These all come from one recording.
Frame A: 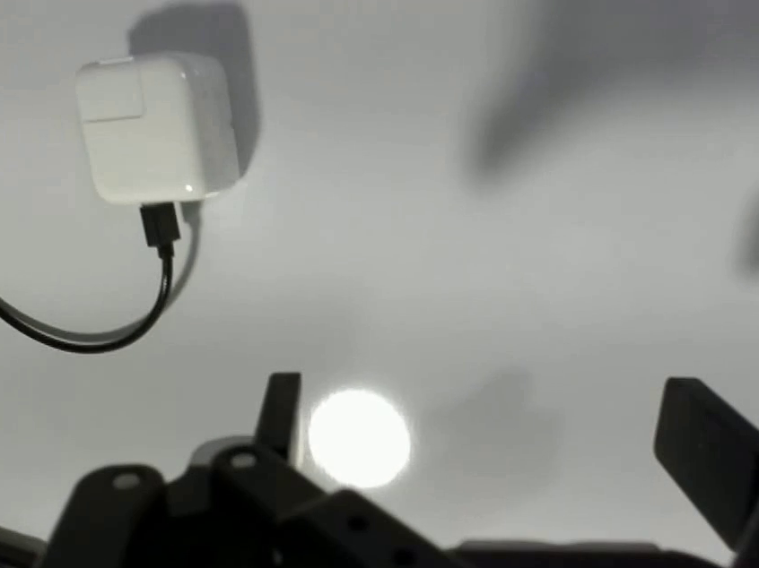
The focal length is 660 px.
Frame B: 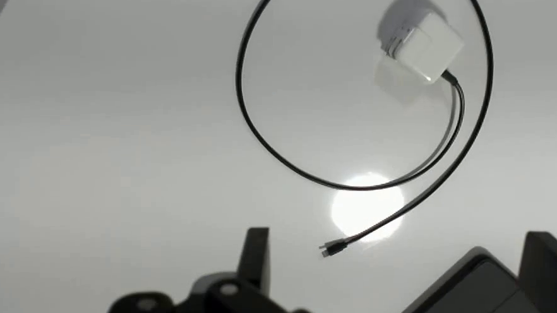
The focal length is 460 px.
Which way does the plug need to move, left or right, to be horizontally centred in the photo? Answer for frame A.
right
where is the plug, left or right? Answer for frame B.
right
